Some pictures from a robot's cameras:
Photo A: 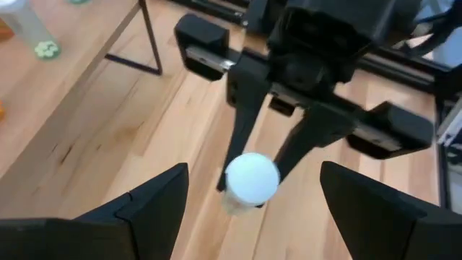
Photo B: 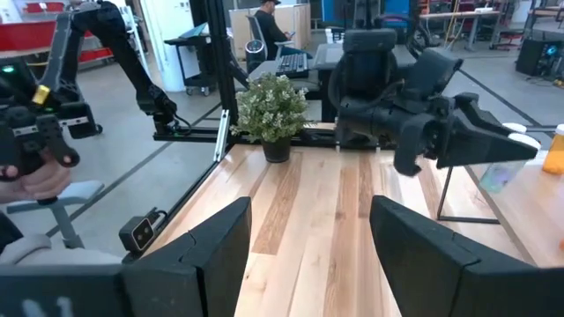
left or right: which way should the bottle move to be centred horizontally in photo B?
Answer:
left
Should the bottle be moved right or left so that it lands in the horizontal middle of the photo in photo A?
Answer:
right
